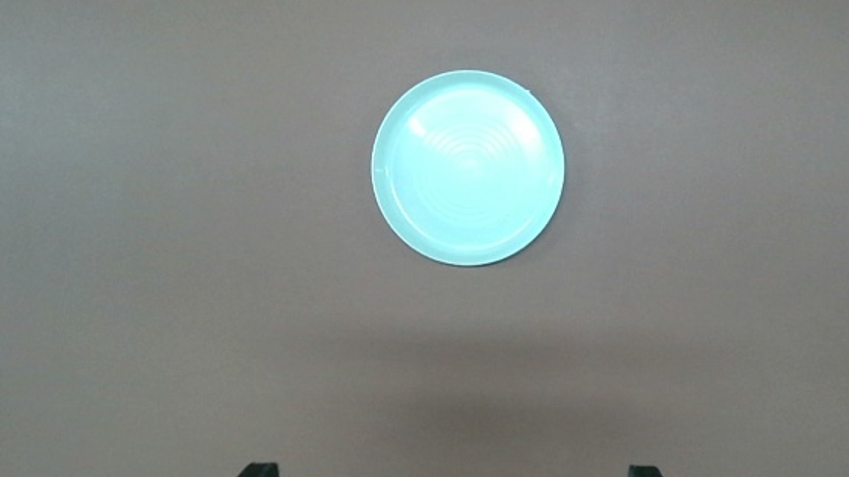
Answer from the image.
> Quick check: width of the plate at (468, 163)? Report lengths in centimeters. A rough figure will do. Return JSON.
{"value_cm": 19}
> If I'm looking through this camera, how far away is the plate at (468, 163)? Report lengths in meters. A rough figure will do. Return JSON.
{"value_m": 0.57}
